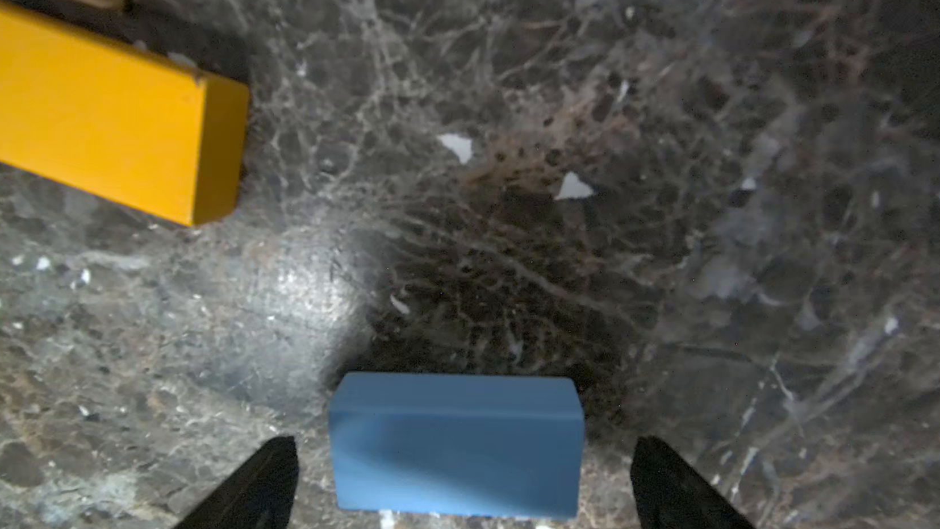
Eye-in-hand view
**Question:** If the end effector should aim straight at the yellow block at pixel column 40, row 95, what in-plane move is needed? No need to be exact.
**Answer:** The move is 0.08 m to the left and 0.08 m up.

**Question:** What is the distance between the camera and the yellow block at pixel column 40, row 95? No need to be exact.
**Answer:** Somewhere near 0.08 m.

